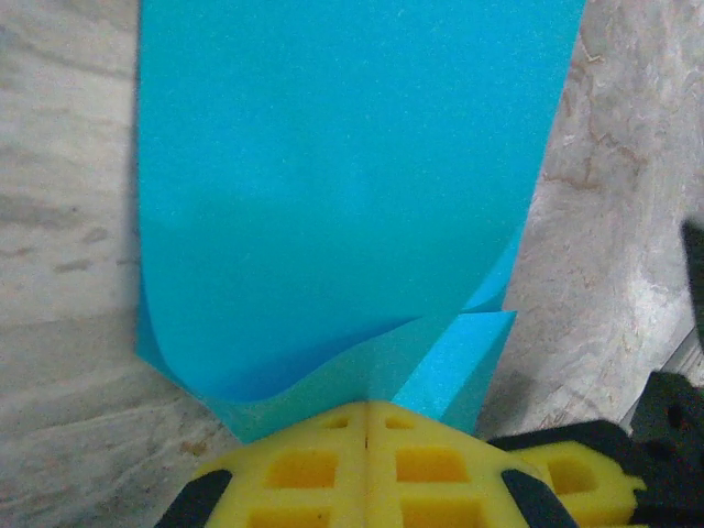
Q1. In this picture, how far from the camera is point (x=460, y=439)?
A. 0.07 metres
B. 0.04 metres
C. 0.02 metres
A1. A

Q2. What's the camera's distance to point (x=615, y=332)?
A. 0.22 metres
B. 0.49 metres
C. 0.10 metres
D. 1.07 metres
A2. A

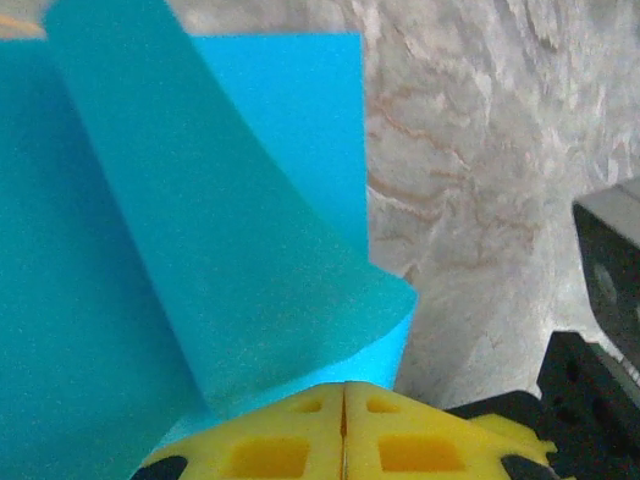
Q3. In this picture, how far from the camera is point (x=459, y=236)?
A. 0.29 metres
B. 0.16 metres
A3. B

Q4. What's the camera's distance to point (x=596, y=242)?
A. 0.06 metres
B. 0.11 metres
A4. B

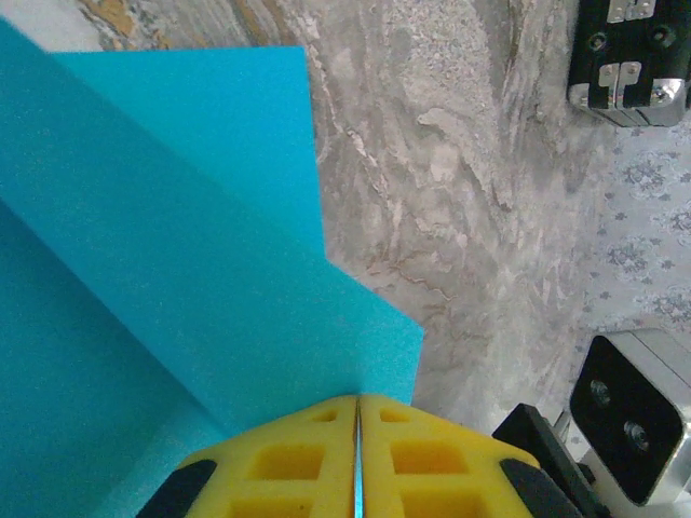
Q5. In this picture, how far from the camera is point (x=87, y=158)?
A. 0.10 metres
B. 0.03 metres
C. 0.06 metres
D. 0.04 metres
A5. C

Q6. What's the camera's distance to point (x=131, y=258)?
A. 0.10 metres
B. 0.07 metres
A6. B

